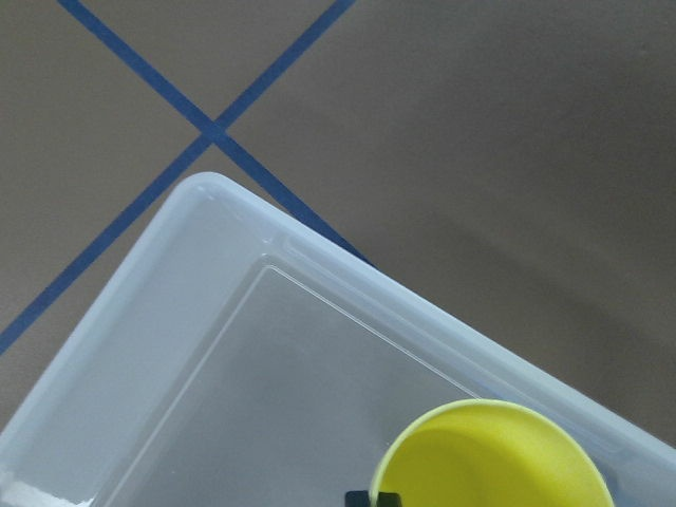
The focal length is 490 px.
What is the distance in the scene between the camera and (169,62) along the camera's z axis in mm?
312

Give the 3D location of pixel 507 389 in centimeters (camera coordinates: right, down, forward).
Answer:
(8.7, 6.8, 25.3)

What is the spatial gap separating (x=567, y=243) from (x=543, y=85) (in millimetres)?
96

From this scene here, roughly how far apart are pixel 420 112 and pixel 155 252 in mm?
176

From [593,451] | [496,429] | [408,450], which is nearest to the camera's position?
[496,429]

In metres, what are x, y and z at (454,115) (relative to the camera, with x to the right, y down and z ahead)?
(0.068, -0.083, 0.289)

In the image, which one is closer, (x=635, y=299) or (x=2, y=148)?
(x=635, y=299)

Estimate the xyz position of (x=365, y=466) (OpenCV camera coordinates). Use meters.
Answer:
(0.014, 0.108, 0.253)

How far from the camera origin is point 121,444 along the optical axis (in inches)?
10.27

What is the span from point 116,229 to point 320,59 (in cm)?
16.1

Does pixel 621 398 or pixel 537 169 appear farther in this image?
pixel 537 169

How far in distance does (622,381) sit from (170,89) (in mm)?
308

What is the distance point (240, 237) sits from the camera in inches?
9.95

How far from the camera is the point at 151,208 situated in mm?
292

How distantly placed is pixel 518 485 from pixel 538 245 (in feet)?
0.408

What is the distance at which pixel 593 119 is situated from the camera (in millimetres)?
281

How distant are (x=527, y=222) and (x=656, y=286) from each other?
7.4 centimetres

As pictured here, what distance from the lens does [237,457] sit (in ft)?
0.849

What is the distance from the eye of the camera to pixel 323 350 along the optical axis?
266 mm

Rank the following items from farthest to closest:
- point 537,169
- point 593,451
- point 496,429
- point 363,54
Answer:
point 363,54 → point 537,169 → point 593,451 → point 496,429

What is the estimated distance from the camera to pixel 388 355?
0.263 m

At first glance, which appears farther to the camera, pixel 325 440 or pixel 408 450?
pixel 325 440

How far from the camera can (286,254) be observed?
0.276 meters
